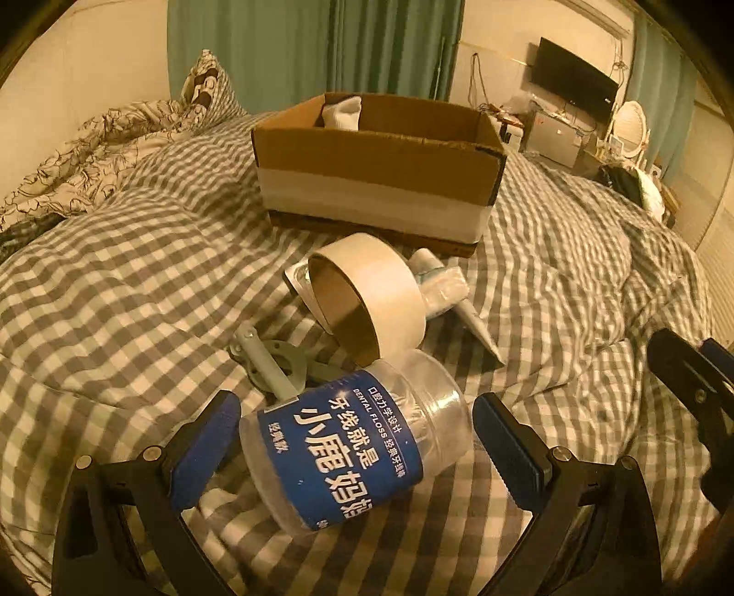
Which one is closer up, pixel (333, 231) or pixel (169, 428)? Format: JSON
=> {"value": "pixel (169, 428)"}
camera distance: pixel (239, 213) less than the open cardboard box at pixel (376, 183)? Format: JSON
=> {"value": false}
